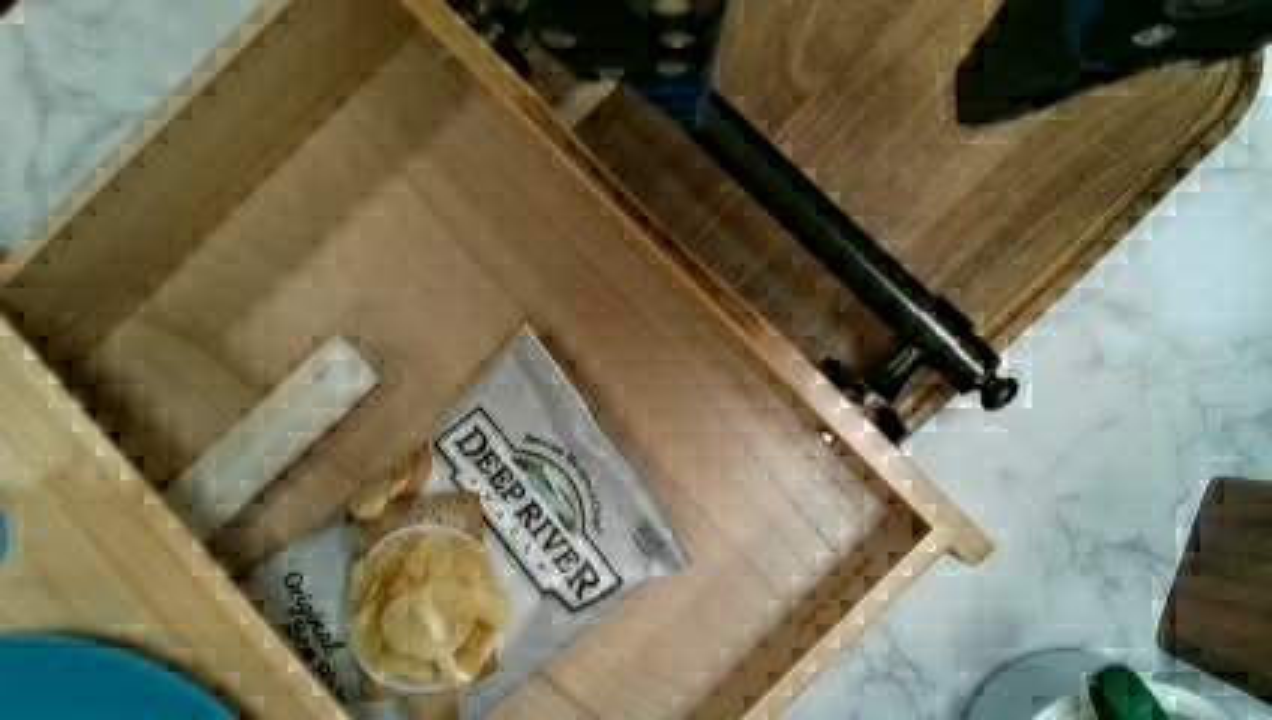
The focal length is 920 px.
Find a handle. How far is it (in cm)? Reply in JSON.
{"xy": [838, 256], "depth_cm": 37.8}
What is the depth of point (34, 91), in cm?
52.0
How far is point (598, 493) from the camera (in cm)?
41.0
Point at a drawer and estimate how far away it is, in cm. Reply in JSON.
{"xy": [451, 211], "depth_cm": 45.3}
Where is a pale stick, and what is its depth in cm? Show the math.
Position in the image: (271, 436)
Opposite edges: (252, 410), (297, 458)
Size in the image = sqrt((297 - 252)^2 + (458 - 410)^2) = 66 px
Real size: about 3.0 cm
Distance from the camera = focal length * real size / size in the image = 920 * 3.0 / 66 = 41.8 cm
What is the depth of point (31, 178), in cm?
51.5
